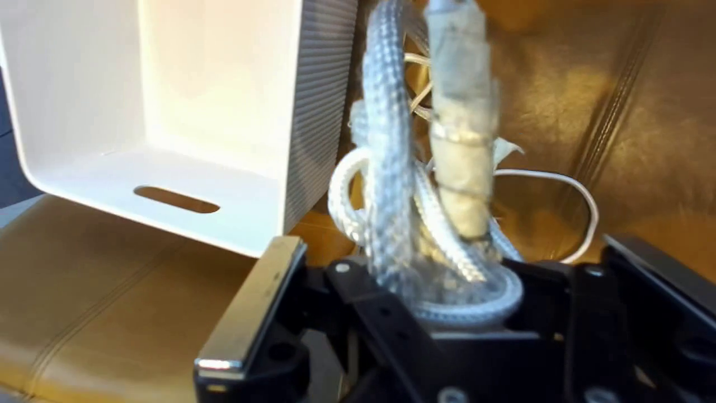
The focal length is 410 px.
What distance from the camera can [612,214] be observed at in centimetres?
43.8

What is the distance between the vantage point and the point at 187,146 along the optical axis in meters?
0.519

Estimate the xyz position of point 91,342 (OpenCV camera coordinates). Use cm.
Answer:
(-23.1, 12.3, 35.8)

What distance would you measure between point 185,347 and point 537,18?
17.44 inches

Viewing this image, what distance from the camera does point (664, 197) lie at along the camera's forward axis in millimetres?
422

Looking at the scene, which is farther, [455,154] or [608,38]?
[608,38]

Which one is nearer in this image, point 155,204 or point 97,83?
point 155,204

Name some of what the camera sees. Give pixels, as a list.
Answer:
- white rope (388, 140)

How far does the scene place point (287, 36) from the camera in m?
0.447

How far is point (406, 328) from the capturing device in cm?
9.1

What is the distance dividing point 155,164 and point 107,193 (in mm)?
84

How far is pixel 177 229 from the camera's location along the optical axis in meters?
0.355

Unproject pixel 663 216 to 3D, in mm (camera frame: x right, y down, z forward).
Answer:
(319, 16, 428)

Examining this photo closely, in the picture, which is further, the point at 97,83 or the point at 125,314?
the point at 97,83

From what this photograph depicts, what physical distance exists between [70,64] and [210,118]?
14.7 centimetres

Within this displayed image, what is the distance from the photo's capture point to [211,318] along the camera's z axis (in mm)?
383

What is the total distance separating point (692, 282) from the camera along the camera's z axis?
109mm

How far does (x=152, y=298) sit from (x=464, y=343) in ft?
1.277
